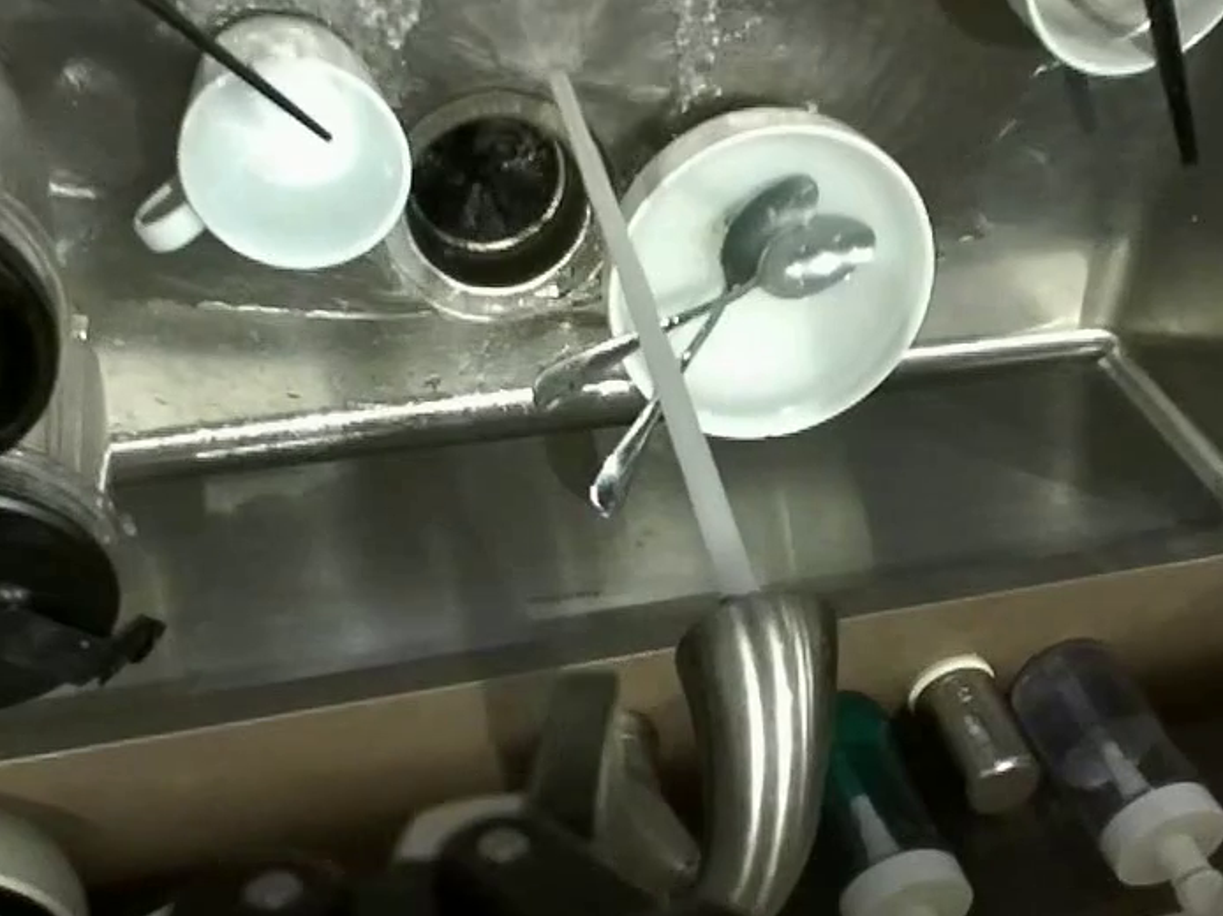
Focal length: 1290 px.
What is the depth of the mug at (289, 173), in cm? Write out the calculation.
Actual size ≈ 10.1 cm
Edges: (256, 263), (339, 38)
Size in the image = √((339 - 256)² + (263 - 38)²) = 240 px
Distance = focal length · actual size / size in the image = 1290 · 10.1 / 240 = 54.3 cm
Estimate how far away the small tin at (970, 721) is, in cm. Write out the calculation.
Actual size ≈ 8.2 cm
Edges: (935, 662), (1020, 806)
Size in the image = √((1020 - 935)² + (806 - 662)²) = 167 px
Distance = focal length · actual size / size in the image = 1290 · 8.2 / 167 = 63.3 cm
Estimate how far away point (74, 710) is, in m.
0.54
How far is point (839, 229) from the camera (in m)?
0.64
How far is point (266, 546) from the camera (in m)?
0.64
